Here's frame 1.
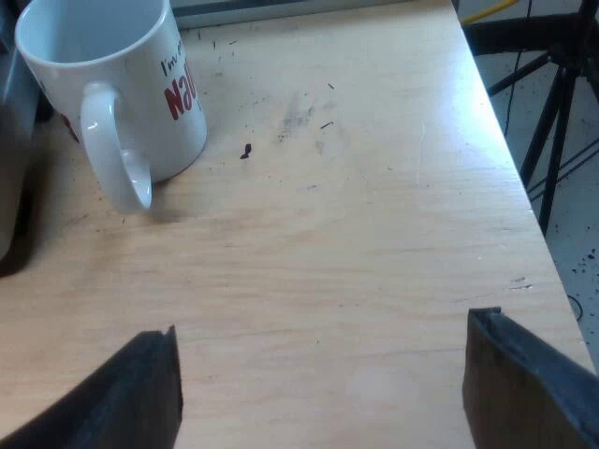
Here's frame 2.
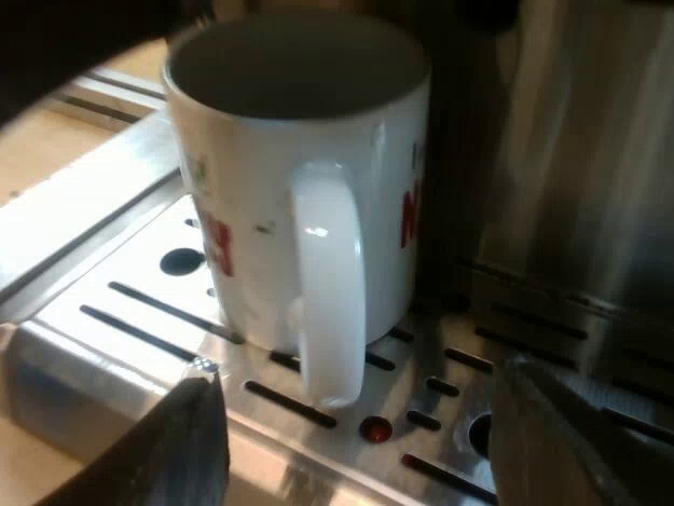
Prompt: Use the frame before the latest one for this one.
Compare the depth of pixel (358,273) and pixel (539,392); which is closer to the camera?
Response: pixel (539,392)

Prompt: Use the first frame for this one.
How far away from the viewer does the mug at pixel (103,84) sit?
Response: 29.2 cm

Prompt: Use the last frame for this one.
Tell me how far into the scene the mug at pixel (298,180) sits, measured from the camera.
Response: 18.1 cm

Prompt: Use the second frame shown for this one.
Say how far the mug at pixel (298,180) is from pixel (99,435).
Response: 13.0 cm

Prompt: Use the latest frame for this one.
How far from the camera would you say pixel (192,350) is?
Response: 24.3 cm

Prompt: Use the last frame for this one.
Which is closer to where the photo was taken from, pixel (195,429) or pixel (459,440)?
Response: pixel (195,429)

